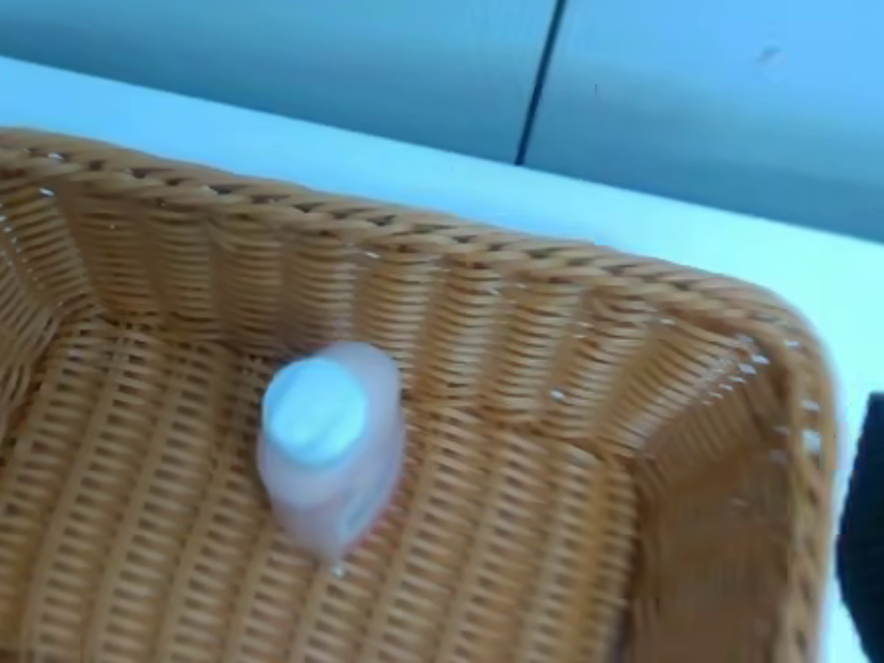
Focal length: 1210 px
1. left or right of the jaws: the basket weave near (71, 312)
Left.
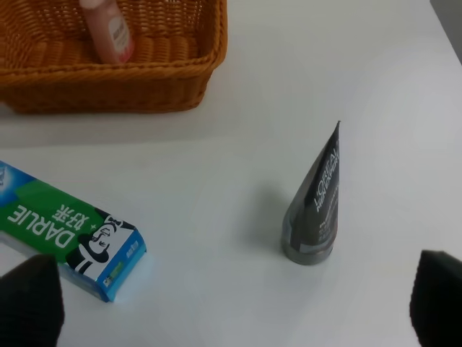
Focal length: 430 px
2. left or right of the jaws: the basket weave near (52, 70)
Left.
